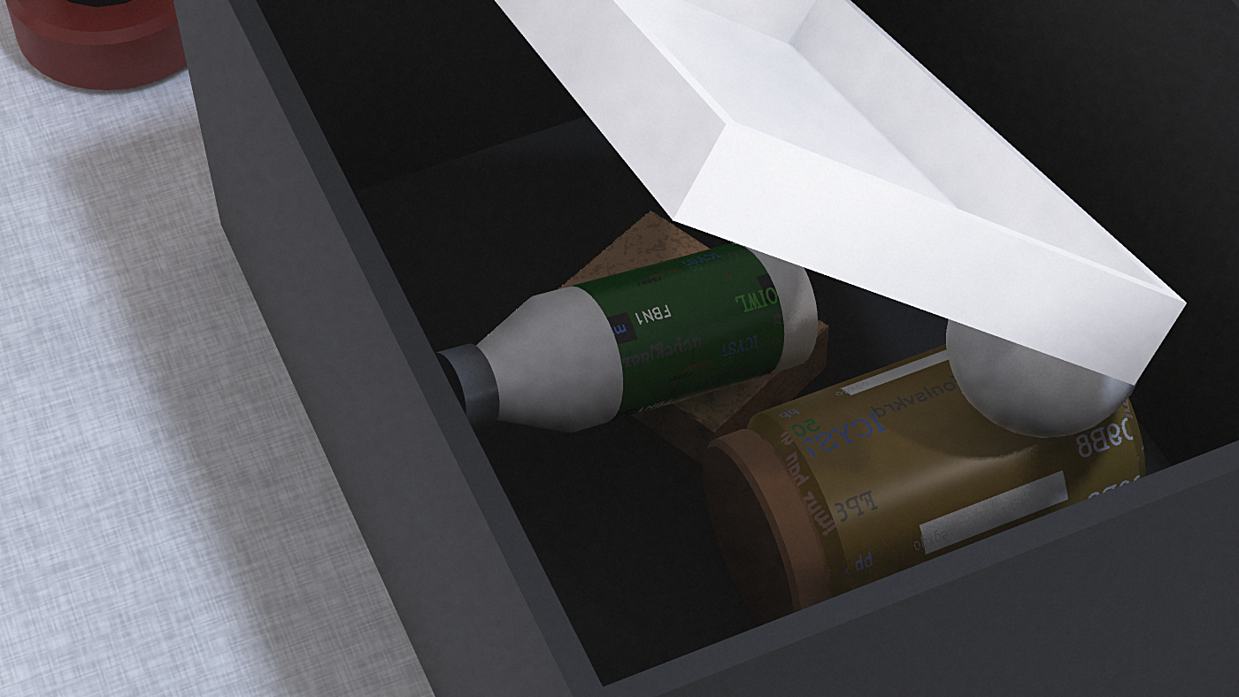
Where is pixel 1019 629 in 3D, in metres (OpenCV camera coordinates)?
(0.112, 0.078, 0.691)

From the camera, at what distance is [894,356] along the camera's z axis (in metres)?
0.977

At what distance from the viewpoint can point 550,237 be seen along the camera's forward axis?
1.019 metres

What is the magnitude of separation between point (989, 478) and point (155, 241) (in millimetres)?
376

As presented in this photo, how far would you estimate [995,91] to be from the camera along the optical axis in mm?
979

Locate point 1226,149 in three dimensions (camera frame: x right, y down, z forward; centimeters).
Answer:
(20.2, -6.6, 82.4)

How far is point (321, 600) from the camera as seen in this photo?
0.914 metres

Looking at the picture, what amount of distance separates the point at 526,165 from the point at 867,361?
17.4cm

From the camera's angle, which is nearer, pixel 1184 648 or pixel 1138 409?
pixel 1184 648

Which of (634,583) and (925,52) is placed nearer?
(634,583)

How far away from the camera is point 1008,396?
2.654ft

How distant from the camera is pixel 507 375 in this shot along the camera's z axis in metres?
0.859

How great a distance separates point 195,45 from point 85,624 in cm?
21.7

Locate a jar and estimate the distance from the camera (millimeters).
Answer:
(888,482), 840 millimeters

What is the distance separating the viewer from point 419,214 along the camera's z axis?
1.028 meters

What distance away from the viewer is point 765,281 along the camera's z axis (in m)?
0.899

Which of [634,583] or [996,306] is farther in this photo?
[634,583]

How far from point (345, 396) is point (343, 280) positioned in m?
0.092
